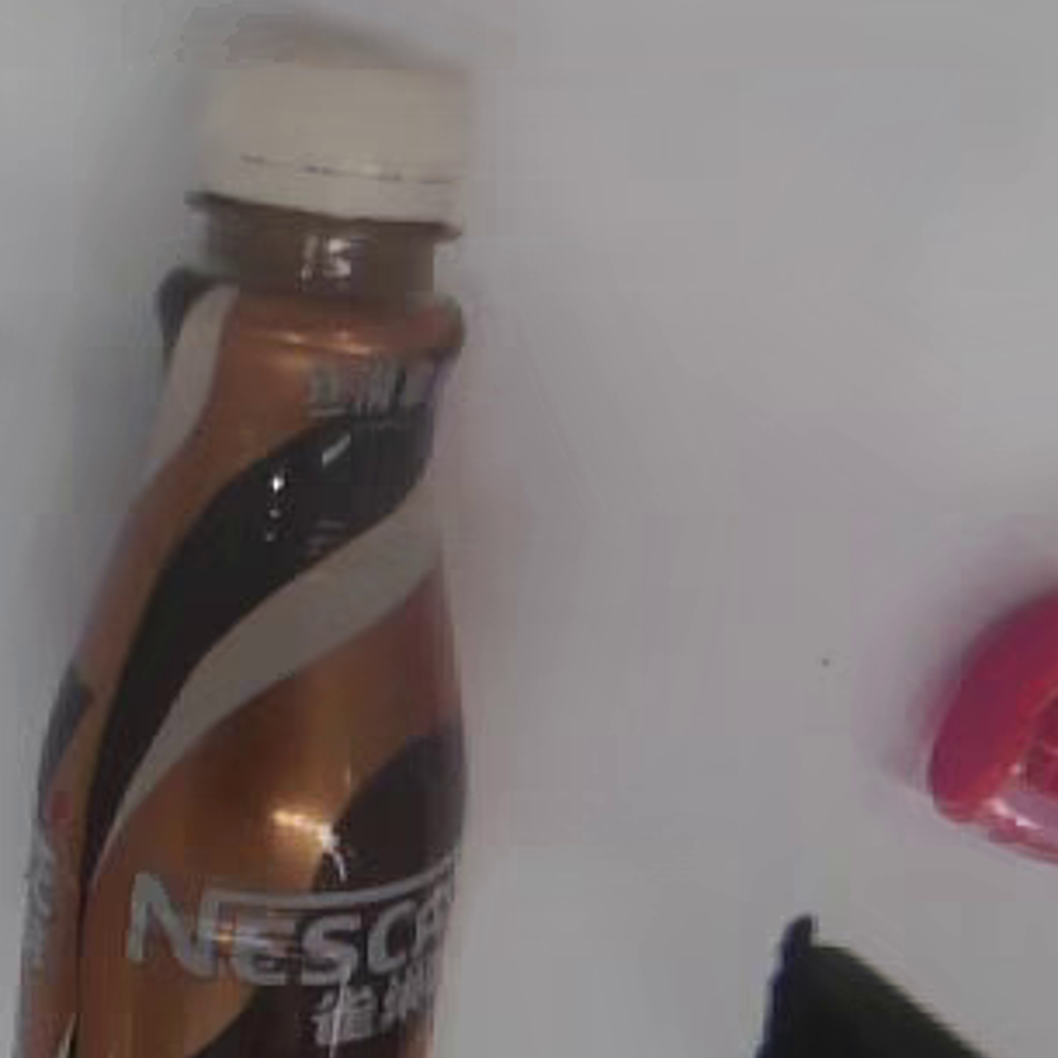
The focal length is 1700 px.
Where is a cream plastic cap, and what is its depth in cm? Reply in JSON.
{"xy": [320, 126], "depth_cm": 18.5}
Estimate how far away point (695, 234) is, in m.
0.232
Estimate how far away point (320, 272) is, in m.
0.190
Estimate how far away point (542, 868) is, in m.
0.267
